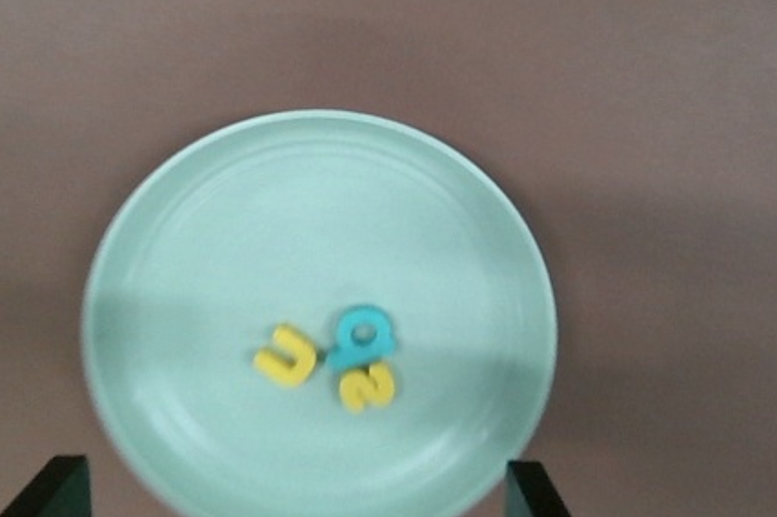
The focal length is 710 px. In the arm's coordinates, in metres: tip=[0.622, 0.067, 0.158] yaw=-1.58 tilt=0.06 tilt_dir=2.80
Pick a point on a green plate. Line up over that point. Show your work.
Green plate: at (295, 217)
Where the gripper would land: (329, 294)
Gap right in the image ≈ -0.013 m
Gap up in the image ≈ 0.035 m
Image right, in the arm's axes = (cos(yaw), sin(yaw)) = (cos(-1.58), sin(-1.58)) = (-0.009, -1.000)
Image up, in the arm's axes = (-sin(yaw), cos(yaw)) = (1.000, -0.009)
Move = gap right * image right + gap up * image up = -0.013 * (-0.009, -1.000) + 0.035 * (1.000, -0.009) = (0.035, 0.013) m
Target = tip + move = (0.622, 0.067) + (0.035, 0.013) = (0.657, 0.080) m
Distance to move = sqrt(0.035^2 + 0.013^2) = 0.037 m
Lined up before the move (within 0.02 m)? 0.037 >= 0.02, so no
